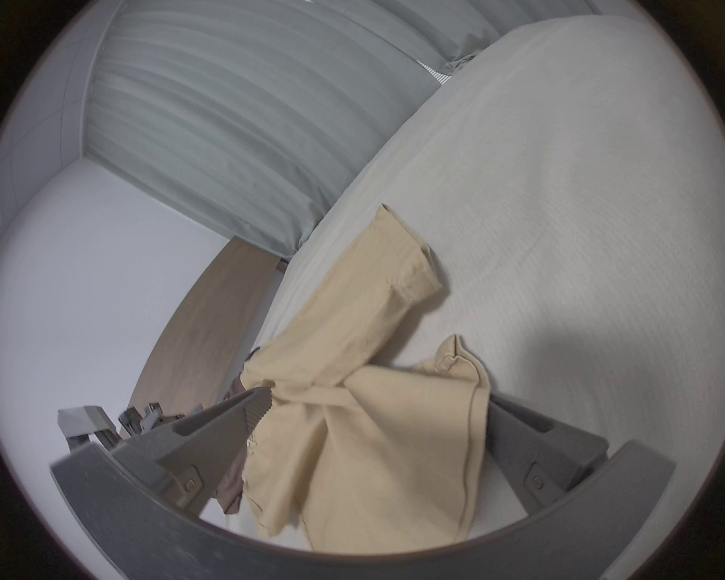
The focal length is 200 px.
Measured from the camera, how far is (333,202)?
43.18 inches

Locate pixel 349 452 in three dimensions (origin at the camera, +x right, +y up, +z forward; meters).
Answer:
(-0.009, -0.111, 0.111)

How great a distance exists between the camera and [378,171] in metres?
0.528

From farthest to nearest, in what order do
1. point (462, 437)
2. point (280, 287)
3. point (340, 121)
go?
point (280, 287) > point (340, 121) > point (462, 437)

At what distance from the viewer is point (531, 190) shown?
0.093m

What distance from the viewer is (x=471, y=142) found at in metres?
0.180

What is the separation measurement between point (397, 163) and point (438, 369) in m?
0.450

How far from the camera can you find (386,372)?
10.5cm

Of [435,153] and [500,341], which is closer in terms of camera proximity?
[500,341]

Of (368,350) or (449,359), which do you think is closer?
(449,359)

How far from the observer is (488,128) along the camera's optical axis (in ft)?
0.528

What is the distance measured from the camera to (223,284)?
1.031m

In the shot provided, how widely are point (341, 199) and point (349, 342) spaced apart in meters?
0.881

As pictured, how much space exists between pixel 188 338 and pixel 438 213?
116.4cm

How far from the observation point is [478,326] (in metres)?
0.093

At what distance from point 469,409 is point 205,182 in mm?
1566

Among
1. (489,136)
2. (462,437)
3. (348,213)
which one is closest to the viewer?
(462,437)

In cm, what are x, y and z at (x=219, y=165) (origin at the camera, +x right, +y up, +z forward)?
(-86.0, 75.6, 88.8)

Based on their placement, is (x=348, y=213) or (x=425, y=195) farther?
(x=348, y=213)

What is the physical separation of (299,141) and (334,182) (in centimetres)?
29.0

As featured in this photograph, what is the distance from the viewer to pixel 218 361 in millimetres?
810

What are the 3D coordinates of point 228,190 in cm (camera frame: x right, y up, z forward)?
(-85.5, 64.1, 101.4)
